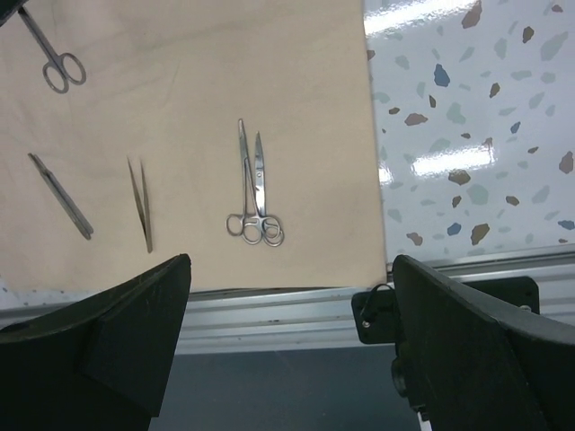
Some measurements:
Where along the depth axis is point (539, 192), counting from the camera? Give it in mm. 342
distance from camera to point (108, 238)? Give it in mm. 489
What's the z-distance of point (286, 409) from the camera? Give it in mm. 525
Does point (50, 361) sit beyond the 47 millimeters mark from the camera? Yes
Length of the straight line joining point (539, 192) and point (538, 331)? Give it in mm. 338
Compute the depth difference, point (97, 258) minus point (538, 331). Give it in mm. 439
I'd like to know the distance between point (50, 361) and point (108, 238). Give it in mm. 476
Judging from the image, how far is point (286, 409) from point (97, 258)? Give it in mm. 356
